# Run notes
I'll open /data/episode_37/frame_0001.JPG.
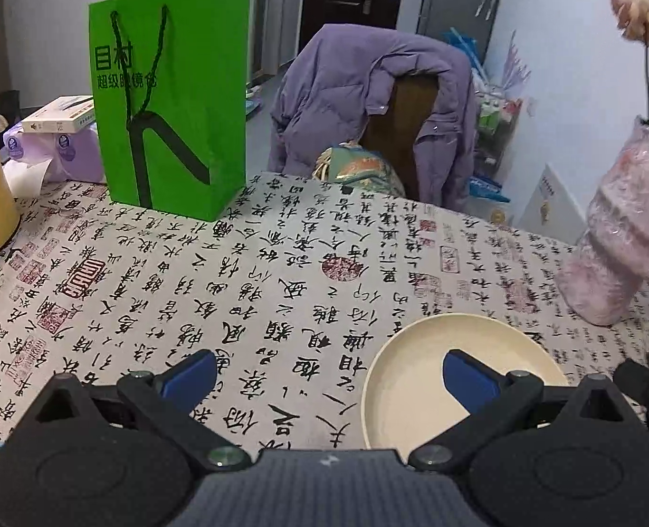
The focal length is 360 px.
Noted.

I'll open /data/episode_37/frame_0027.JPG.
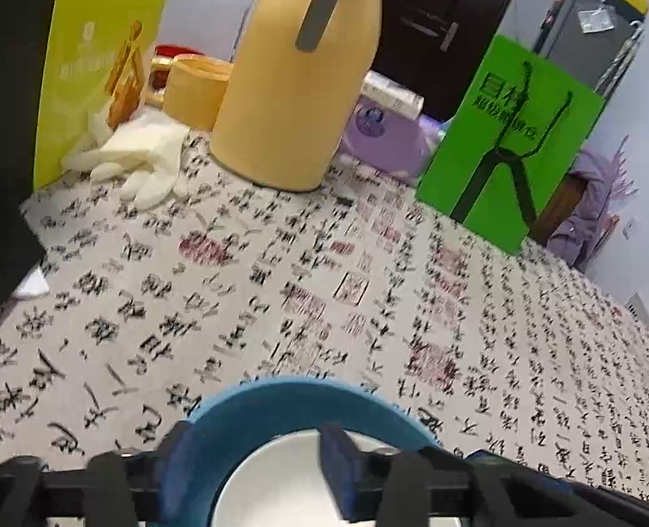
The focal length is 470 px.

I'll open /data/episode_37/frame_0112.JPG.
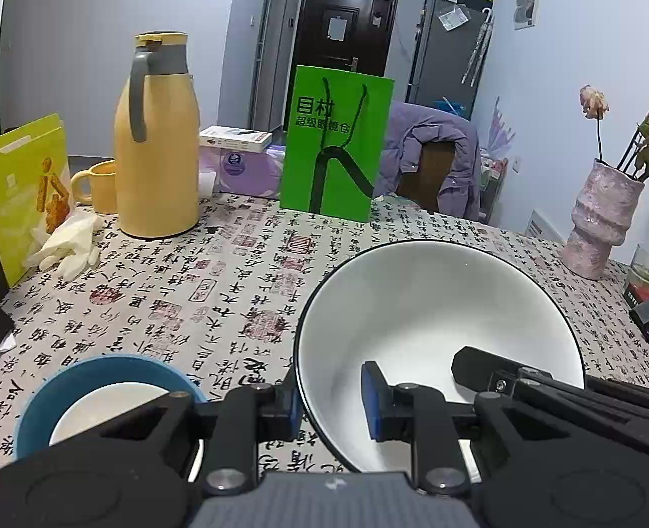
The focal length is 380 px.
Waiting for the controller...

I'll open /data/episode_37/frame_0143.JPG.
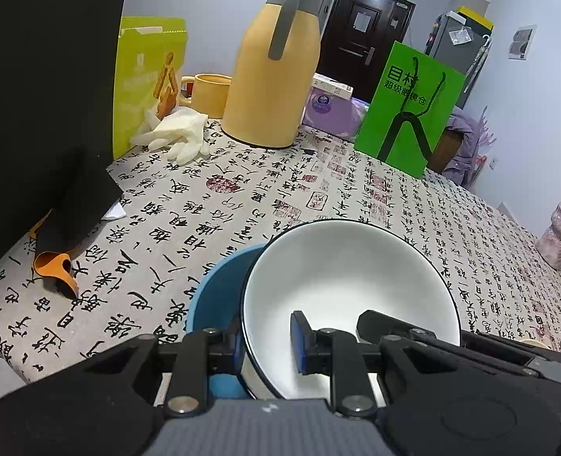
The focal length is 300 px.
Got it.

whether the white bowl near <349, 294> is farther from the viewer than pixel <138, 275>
no
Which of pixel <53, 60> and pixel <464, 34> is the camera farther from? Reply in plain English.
Pixel <464, 34> is further away.
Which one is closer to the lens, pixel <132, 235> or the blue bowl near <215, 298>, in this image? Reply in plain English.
The closer one is the blue bowl near <215, 298>.
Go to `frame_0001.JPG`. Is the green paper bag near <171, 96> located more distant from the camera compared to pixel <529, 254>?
no
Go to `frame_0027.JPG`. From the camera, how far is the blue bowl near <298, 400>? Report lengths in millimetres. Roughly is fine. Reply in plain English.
I'd say 217 mm.
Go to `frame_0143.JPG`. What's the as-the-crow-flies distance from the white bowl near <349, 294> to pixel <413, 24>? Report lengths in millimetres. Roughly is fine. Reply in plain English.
5091 mm or so.
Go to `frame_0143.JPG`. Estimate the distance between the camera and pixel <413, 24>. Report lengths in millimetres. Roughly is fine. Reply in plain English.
I'd estimate 3524 mm.
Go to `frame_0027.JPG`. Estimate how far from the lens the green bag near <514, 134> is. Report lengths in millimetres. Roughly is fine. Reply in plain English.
It's about 607 mm away.
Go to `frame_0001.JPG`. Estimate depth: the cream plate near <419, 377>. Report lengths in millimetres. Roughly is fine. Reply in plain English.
It's 292 mm away.
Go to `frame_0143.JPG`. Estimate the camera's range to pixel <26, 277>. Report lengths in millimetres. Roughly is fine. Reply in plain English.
That's 195 mm.
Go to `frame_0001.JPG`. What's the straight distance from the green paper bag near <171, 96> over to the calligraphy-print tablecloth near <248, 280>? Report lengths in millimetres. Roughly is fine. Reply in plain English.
Just about 214 mm.
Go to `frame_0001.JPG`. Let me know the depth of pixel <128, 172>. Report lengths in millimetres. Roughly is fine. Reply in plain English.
Somewhere near 395 mm.
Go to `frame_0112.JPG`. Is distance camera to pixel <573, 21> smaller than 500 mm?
no
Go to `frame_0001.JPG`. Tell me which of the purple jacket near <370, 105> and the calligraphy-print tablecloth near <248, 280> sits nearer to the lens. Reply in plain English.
The calligraphy-print tablecloth is in front.
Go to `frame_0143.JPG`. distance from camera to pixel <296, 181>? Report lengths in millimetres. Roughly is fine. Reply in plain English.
Estimated at 455 mm.
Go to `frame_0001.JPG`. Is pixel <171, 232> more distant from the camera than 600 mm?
no
